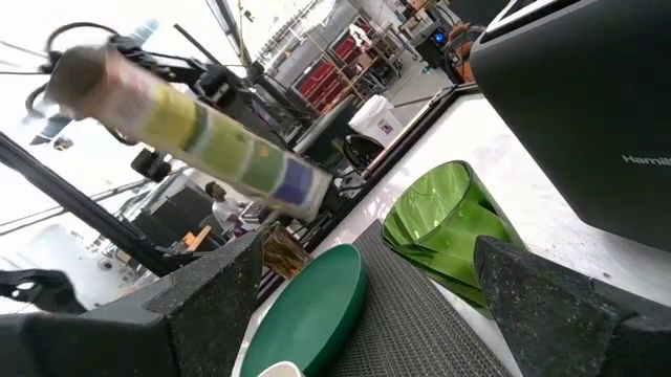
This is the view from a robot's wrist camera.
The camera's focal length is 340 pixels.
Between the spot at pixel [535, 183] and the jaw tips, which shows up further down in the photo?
In the photo, the jaw tips appear further down.
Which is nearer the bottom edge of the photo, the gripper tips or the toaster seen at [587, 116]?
The gripper tips are nearer the bottom of the photo than the toaster seen at [587, 116].
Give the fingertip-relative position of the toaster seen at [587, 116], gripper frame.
5 inches right / 1 inch up / 3 inches forward.
